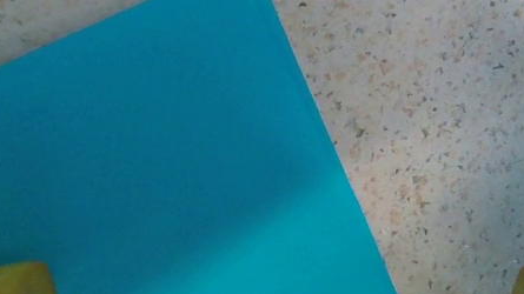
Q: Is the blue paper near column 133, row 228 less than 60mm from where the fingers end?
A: yes
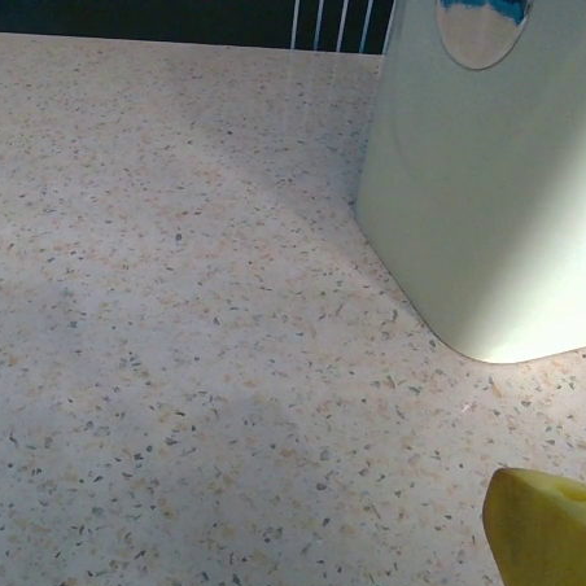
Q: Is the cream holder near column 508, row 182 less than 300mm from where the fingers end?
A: yes
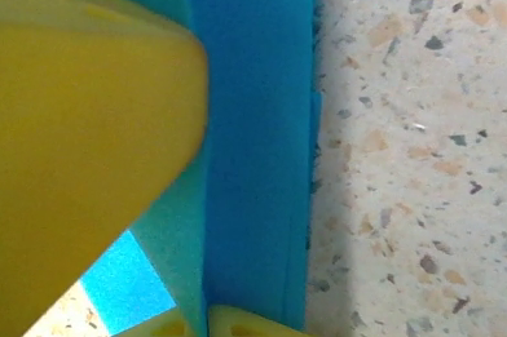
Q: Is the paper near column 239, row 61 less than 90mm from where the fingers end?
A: yes
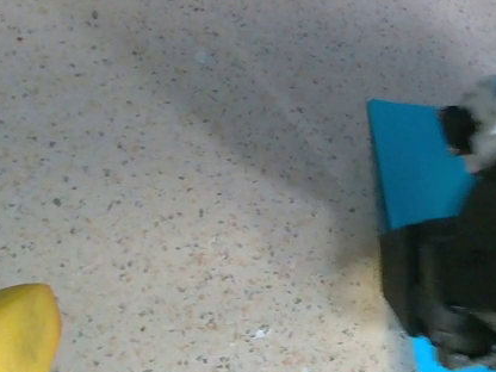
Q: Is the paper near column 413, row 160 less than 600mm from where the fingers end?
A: yes
